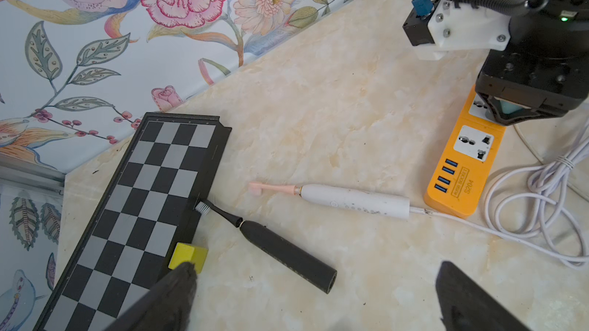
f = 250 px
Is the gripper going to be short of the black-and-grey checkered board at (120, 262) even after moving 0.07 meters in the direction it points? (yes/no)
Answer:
yes
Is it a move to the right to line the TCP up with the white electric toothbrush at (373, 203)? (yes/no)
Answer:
yes
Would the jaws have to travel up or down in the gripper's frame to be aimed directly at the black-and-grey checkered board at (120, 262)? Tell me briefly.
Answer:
It's down.
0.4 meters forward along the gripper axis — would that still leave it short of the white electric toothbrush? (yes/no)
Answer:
no
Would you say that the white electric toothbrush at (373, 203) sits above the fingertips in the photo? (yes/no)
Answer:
Yes.
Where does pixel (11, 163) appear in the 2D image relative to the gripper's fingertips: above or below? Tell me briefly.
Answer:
In the 2D image, pixel (11, 163) is above the gripper's fingertips.
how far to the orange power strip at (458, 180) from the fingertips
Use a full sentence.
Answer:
Measured from the fingertips, the orange power strip is 0.232 meters away.
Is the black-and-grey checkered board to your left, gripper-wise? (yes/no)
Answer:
yes
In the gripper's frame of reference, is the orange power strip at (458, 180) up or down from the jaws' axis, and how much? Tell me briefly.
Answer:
Move 0.073 meters down.
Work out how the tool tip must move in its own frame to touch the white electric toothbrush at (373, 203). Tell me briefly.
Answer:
Shift 0.066 meters right, 0.107 meters down and 0.164 meters forward.
